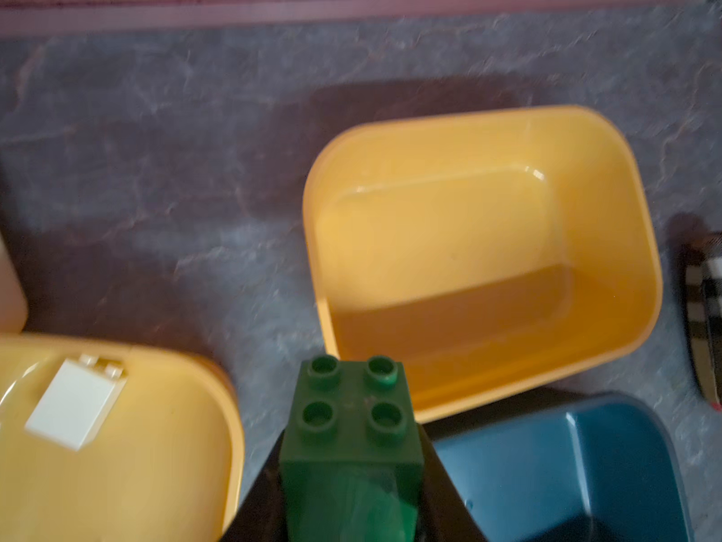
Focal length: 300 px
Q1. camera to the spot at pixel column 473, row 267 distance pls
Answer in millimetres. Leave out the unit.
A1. 259

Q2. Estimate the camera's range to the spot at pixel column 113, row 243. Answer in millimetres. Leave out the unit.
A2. 199

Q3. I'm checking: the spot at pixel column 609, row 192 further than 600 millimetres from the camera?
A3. Nope

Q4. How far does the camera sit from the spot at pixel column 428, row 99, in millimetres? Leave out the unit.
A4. 267

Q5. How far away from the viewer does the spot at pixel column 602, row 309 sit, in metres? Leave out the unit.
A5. 0.248

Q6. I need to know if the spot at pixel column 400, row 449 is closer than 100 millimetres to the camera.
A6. Yep

